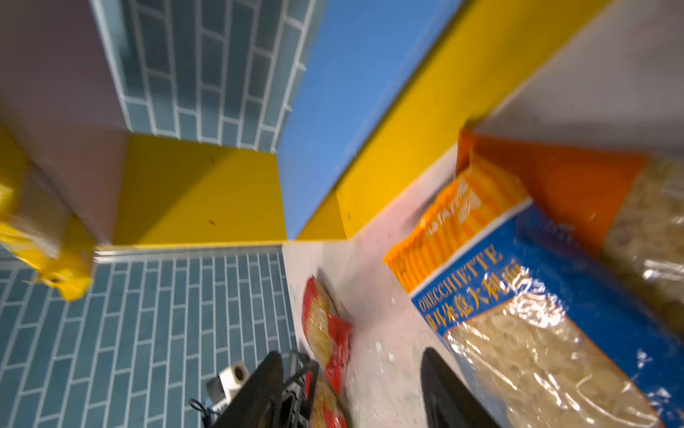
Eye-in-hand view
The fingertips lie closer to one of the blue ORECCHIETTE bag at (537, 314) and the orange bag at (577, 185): the blue ORECCHIETTE bag.
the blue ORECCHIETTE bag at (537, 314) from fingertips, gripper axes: 5.3 inches to the right, then 1.7 inches down, then 2.5 inches forward.
